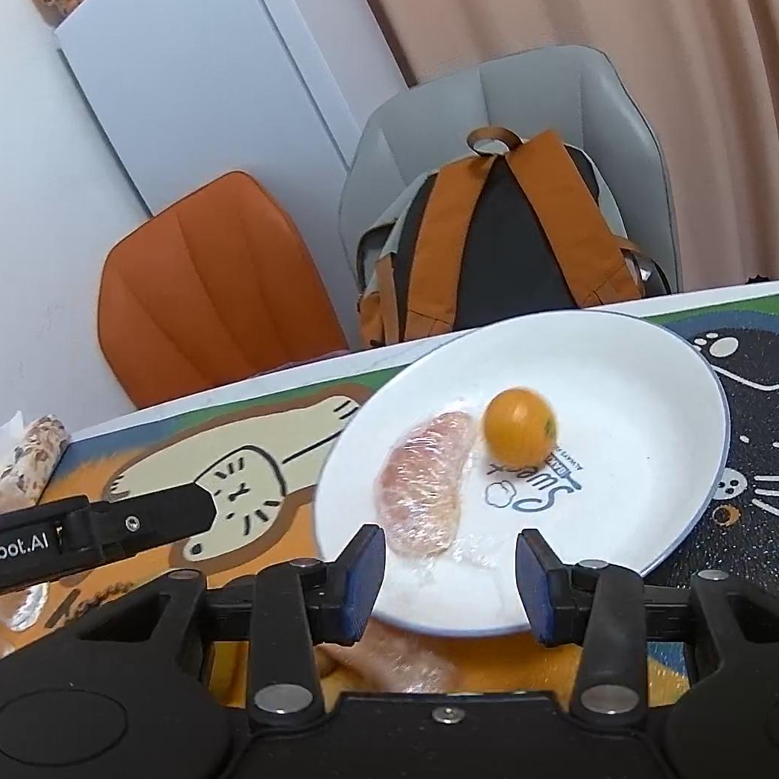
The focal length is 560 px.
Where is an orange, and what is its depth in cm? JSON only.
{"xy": [516, 422], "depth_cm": 27.0}
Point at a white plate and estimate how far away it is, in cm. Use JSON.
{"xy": [640, 409], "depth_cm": 27.1}
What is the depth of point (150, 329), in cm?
98.0
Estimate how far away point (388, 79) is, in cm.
110.1
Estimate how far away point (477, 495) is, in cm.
28.2
